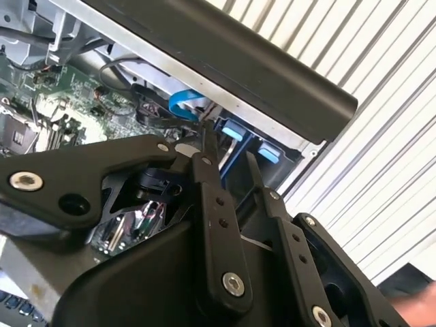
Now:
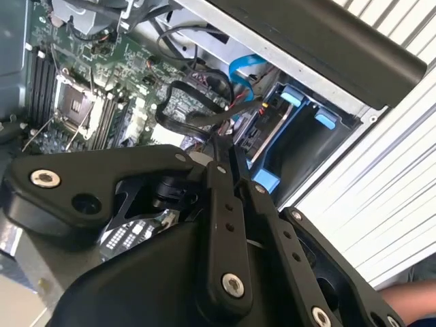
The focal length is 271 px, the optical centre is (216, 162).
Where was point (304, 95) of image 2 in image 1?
[246, 129]
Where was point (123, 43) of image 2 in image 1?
[69, 73]
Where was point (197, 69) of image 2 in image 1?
[147, 100]
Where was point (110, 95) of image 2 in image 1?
[55, 126]
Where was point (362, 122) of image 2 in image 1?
[303, 157]
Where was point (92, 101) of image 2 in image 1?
[36, 132]
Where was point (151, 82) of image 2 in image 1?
[100, 113]
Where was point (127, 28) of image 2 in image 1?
[57, 60]
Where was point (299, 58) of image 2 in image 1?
[235, 93]
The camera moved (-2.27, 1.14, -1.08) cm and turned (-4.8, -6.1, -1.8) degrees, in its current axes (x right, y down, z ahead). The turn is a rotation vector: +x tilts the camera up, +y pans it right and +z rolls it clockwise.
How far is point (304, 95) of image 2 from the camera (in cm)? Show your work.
In image 1: (246, 129)
Lens distortion: small
Corrected for the turn = (246, 129) rotated by (4.8, 6.1, 1.8) degrees = (278, 106)
Disparity in x = 278 - 304 = -26 px
Pixels from centre = 278 - 216 = 62 px
Depth = (focal length * move right - pixels from centre * move ahead) / disparity = (271 * (-2.27) - 62 * (-1.08)) / (-26) = (-615.17 - (-66.96)) / (-26) = -548.21 / (-26) = 21.1 cm
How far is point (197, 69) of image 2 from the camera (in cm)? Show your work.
In image 1: (147, 100)
Lens distortion: small
Corrected for the turn = (147, 100) rotated by (4.8, 6.1, 1.8) degrees = (178, 75)
Disparity in x = 178 - 197 = -19 px
Pixels from centre = 178 - 216 = -38 px
Depth = (focal length * move right - pixels from centre * move ahead) / disparity = (271 * (-2.27) - (-38) * (-1.08)) / (-19) = (-615.17 - 41.04) / (-19) = -656.21 / (-19) = 34.5 cm
